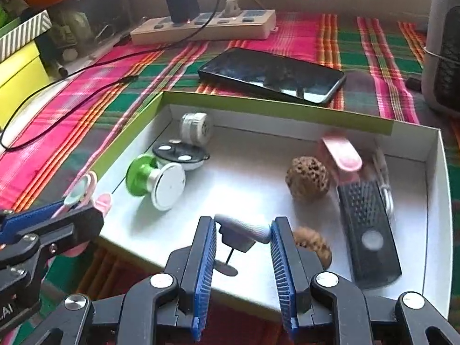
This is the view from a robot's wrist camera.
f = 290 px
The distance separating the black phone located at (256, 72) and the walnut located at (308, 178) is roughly 172 mm.
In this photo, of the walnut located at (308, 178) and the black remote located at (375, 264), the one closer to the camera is the black remote.
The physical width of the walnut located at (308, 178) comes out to 30 mm.
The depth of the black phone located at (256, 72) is 311 mm.
